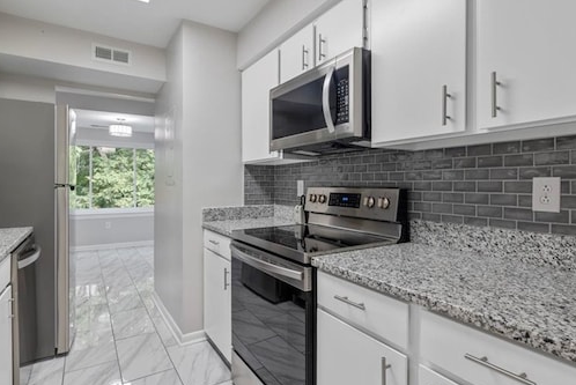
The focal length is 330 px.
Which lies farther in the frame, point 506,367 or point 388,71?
point 388,71

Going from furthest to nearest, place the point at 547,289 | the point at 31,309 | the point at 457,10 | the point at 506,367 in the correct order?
the point at 31,309 > the point at 457,10 > the point at 547,289 > the point at 506,367

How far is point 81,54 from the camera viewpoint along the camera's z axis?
8.57 ft

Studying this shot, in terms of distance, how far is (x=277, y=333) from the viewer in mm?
1495

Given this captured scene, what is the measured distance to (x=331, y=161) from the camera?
7.30ft

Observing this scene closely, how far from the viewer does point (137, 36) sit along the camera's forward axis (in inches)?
107

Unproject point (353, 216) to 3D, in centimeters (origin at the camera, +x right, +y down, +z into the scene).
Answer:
(38, 14, 190)

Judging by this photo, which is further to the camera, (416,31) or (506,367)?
(416,31)

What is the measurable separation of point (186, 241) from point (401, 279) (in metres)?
1.80

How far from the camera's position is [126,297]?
344 cm

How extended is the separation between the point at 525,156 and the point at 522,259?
0.38m

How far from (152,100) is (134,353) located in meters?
2.39

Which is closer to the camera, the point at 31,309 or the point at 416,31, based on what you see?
the point at 416,31

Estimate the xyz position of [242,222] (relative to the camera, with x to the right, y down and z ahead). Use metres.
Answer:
(-0.35, 0.23, 2.48)

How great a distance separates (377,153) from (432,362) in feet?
3.99

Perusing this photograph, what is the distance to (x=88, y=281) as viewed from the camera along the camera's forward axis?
13.2ft

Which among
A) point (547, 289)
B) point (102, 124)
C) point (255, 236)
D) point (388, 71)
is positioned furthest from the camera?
point (102, 124)

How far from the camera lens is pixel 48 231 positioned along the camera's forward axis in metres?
2.14

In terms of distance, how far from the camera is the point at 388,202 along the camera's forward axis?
1.70 m

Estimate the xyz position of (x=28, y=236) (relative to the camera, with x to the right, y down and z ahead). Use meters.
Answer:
(-1.58, 0.27, 1.97)

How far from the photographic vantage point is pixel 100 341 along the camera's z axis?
2.46m

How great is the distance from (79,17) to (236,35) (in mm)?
1142

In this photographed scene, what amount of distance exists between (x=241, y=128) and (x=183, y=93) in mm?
507
